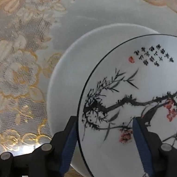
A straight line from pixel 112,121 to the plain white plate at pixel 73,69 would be 6.3 centimeters long.
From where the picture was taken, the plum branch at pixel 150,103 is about 13.6 centimeters away.
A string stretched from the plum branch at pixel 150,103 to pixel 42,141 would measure 12.1 centimeters.
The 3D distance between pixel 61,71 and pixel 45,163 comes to 8.4 centimeters.
